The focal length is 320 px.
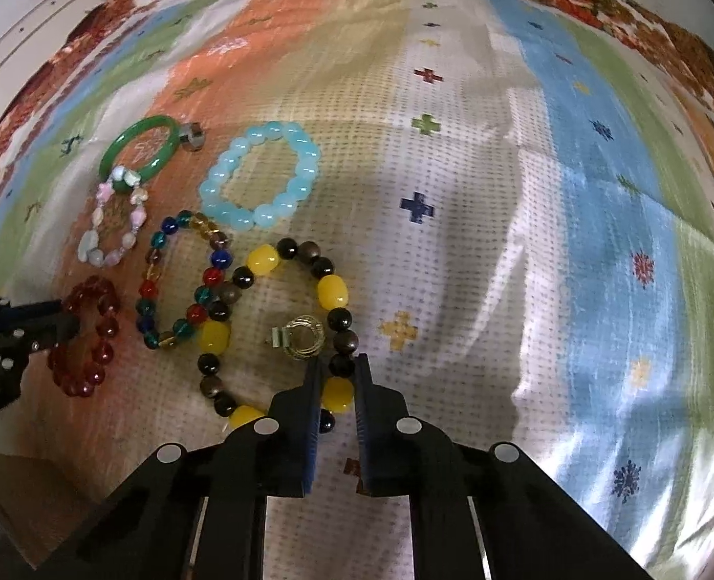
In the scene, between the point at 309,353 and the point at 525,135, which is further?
the point at 525,135

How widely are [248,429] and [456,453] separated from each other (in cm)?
5.3

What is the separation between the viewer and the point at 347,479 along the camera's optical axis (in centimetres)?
10.5

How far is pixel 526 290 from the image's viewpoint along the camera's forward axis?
124 mm

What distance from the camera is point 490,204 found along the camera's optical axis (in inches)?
5.48

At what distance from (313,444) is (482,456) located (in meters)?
0.045

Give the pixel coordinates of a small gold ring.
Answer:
(306,338)

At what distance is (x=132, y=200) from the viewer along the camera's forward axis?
15.0cm

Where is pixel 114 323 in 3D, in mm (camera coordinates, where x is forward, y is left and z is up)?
(127, 125, -17)

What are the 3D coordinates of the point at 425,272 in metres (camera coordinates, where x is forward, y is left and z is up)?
(0.131, -0.029, 0.008)

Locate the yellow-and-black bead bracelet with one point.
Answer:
[262, 259]

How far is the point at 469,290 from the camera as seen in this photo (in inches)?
4.98

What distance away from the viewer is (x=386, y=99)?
16.8 centimetres

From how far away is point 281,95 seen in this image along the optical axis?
6.98 inches

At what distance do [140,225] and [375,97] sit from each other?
161mm

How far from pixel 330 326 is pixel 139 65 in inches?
15.64

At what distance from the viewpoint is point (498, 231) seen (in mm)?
134

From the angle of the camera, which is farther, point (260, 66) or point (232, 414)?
point (260, 66)
